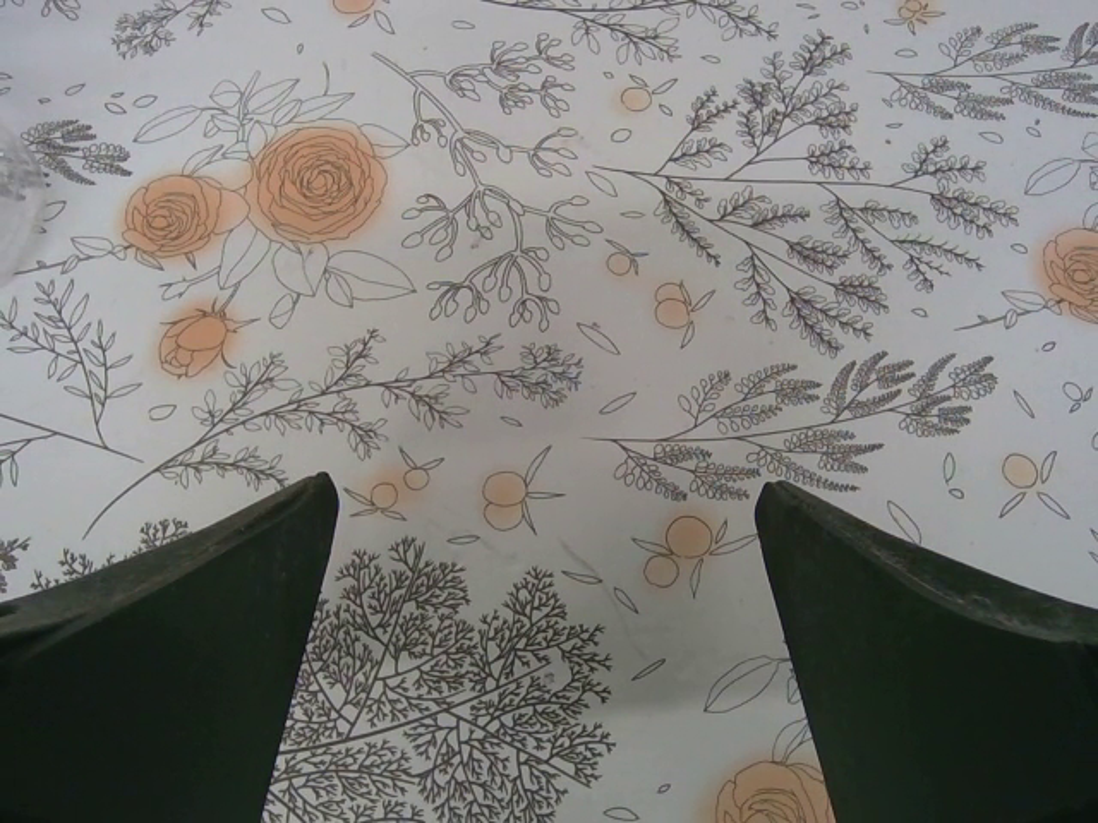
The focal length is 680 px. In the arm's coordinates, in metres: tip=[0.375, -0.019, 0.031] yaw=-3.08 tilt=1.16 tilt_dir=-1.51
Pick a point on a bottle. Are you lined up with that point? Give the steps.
Bottle: at (18, 218)
Going straight down, the gripper lands at: (545, 509)
Offset right in the image ≈ -0.149 m
Offset up in the image ≈ 0.080 m
Image right, in the arm's axes = (cos(yaw), sin(yaw)) = (cos(-3.08), sin(-3.08)) = (-0.998, -0.062)
Image up, in the arm's axes = (-sin(yaw), cos(yaw)) = (0.062, -0.998)
Move = offset right * image right + offset up * image up = -0.149 * (-0.998, -0.062) + 0.080 * (0.062, -0.998) = (0.154, -0.071) m
New position = tip + move = (0.375, -0.019) + (0.154, -0.071) = (0.529, -0.090) m
Distance to move = sqrt(0.154^2 + (-0.071)^2) = 0.170 m
Lined up (within 0.02 m)? 0.170 >= 0.02, so no
